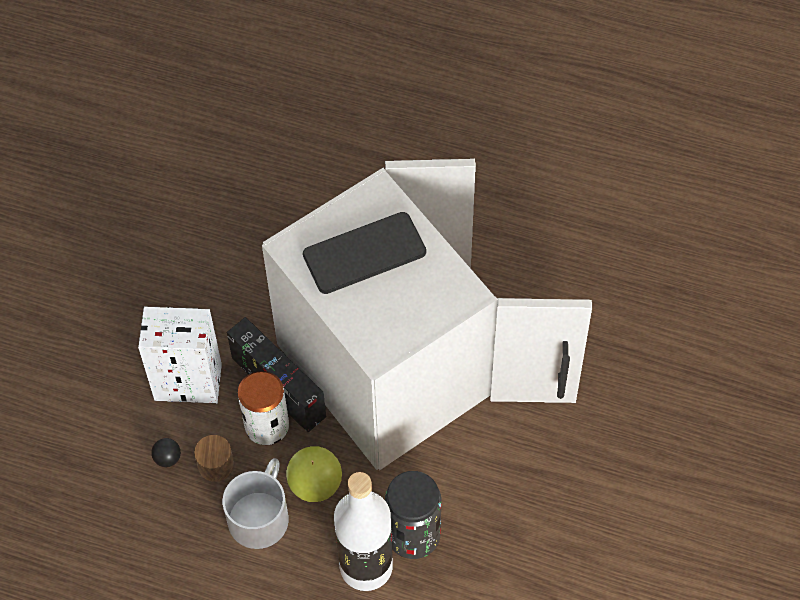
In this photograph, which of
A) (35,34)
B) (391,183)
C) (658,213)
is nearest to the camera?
(391,183)

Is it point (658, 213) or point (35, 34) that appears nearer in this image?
point (658, 213)

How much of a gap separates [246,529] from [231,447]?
0.584 ft

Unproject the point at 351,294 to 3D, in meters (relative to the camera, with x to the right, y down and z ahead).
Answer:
(-0.066, -0.007, 2.435)

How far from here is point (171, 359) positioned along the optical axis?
2567 mm

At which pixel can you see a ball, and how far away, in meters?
(166,452), 2.607 meters

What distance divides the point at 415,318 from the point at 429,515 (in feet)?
0.889

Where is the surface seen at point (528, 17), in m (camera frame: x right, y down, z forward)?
(0.217, -0.477, 3.029)

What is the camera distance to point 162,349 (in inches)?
100.01

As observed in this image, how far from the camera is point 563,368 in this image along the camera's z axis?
2.503 metres

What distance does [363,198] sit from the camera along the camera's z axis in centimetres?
250.9

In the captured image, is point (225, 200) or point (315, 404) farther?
point (225, 200)

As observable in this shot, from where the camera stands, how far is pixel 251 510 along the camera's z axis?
2.601m

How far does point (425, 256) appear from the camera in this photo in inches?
96.96

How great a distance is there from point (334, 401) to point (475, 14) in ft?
2.580

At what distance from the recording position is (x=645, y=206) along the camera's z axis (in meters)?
2.847

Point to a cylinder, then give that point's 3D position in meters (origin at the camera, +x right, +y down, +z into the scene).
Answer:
(214,458), at (-0.268, 0.229, 2.591)

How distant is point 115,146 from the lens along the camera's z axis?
2913 mm

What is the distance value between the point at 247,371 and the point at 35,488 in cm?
35.6
